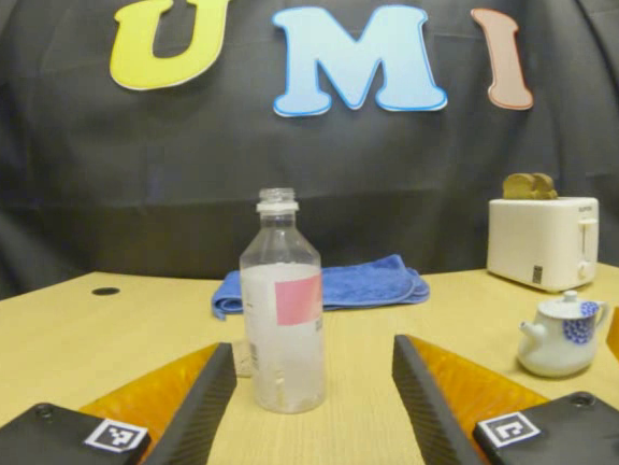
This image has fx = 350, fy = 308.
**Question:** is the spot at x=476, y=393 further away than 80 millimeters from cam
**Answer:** yes

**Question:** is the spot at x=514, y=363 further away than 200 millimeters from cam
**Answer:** yes

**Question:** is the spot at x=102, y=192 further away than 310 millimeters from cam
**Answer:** yes

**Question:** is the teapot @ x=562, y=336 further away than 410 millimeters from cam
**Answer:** no

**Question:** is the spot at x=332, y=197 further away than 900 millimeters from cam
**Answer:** no

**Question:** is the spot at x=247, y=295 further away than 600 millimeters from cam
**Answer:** no

